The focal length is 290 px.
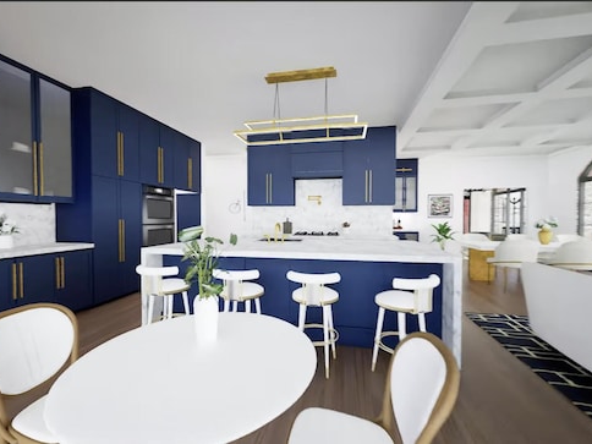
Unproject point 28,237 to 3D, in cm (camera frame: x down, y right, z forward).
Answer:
(18, -304, 325)

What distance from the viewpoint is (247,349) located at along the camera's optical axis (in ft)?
3.71

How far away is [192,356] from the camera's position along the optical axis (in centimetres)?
108

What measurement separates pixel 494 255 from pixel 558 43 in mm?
3405

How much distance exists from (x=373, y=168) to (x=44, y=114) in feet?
13.7

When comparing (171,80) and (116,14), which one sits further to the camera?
(171,80)

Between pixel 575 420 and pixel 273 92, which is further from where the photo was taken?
pixel 273 92

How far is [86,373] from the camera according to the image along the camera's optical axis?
97 centimetres

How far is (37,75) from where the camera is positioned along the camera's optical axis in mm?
2928

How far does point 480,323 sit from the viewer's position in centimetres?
317

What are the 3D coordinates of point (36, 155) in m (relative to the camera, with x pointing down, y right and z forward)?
(-0.69, -2.70, 2.96)

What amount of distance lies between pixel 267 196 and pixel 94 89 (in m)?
2.65

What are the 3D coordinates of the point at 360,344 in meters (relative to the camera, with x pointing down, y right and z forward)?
(1.10, 0.58, 2.57)

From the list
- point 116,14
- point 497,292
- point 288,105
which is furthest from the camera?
point 497,292

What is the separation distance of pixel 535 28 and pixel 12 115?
391 cm

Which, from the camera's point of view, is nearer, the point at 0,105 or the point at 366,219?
the point at 0,105

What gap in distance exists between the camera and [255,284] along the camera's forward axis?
2452 millimetres

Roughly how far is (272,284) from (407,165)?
5706mm

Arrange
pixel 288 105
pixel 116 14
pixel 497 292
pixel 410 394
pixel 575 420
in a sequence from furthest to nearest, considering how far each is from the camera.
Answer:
pixel 497 292, pixel 288 105, pixel 575 420, pixel 410 394, pixel 116 14

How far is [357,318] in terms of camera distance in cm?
257

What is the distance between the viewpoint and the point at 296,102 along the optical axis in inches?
141

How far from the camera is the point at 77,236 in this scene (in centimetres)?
347

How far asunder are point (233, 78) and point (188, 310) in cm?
233
